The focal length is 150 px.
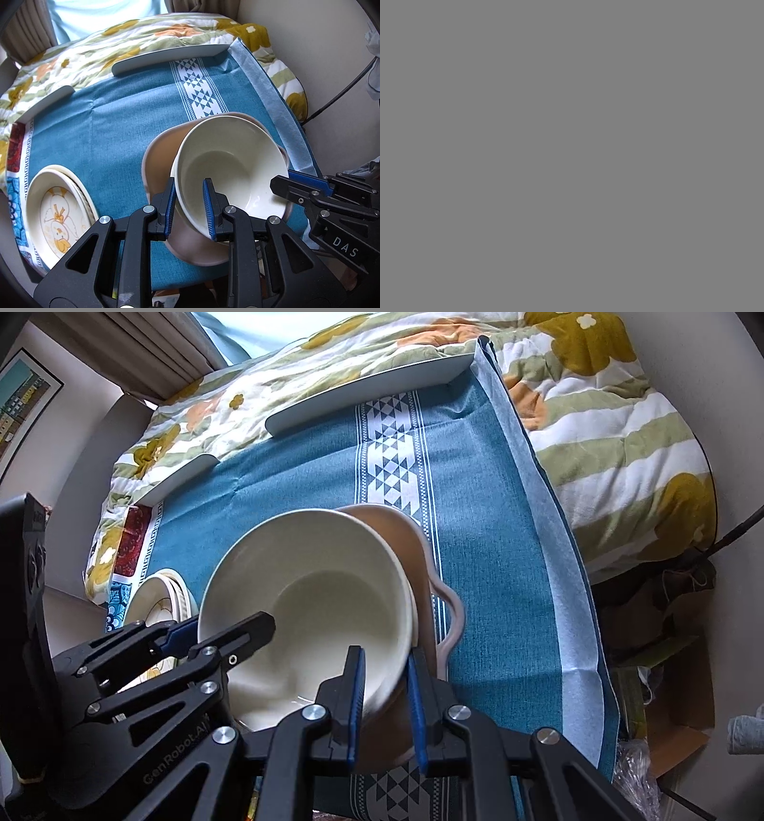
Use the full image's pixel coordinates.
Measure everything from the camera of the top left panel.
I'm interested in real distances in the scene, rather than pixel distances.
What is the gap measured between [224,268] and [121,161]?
9.41 inches

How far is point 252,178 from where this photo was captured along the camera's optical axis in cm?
15.6

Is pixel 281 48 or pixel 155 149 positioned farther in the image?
pixel 281 48

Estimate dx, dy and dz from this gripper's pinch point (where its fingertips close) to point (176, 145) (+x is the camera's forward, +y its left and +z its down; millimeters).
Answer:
(36, 15, -34)

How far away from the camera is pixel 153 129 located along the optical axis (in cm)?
24.9

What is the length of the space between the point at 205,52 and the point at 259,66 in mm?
141

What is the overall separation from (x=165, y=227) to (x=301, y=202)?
0.113 m

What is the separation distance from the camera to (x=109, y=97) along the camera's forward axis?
0.875ft

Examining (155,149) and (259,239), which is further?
(155,149)

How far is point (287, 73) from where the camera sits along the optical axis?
60.3 centimetres

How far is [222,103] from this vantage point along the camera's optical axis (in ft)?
0.900

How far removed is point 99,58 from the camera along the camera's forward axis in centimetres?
62.1

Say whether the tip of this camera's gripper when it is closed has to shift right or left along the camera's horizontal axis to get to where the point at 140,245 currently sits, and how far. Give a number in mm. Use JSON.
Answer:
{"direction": "left", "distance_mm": 21}

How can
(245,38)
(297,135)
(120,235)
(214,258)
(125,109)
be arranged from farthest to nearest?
(245,38)
(125,109)
(297,135)
(214,258)
(120,235)

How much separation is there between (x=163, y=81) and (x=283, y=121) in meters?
0.254

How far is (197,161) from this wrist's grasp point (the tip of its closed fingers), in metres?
0.027

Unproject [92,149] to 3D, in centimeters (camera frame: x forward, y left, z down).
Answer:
(22.7, 18.1, 0.7)

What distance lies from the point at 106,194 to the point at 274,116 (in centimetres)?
32.9

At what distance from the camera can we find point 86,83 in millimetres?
556

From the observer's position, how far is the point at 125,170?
216mm

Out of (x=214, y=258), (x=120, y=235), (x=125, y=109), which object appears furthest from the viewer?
(x=125, y=109)

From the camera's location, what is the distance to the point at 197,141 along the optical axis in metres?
0.141

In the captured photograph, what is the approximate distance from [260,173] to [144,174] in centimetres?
12.8

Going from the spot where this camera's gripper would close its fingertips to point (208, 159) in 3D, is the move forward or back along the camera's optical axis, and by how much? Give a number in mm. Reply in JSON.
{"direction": "forward", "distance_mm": 23}

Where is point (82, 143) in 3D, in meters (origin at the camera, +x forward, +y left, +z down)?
(0.230, 0.212, -0.005)

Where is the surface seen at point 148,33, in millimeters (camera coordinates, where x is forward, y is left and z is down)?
(695, 262, -709)

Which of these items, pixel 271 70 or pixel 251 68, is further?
pixel 271 70
